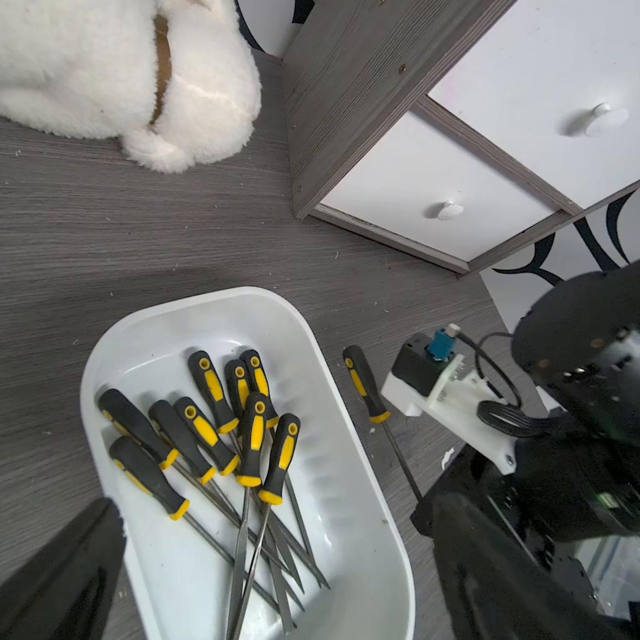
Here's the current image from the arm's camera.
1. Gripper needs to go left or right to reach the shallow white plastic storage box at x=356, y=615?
Right, judging by the image.
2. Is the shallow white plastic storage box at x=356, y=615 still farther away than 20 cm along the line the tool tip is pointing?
No
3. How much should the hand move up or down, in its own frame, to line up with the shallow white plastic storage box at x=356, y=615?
The gripper should go 20.1 cm down.
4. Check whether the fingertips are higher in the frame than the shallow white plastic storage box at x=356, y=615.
Yes.
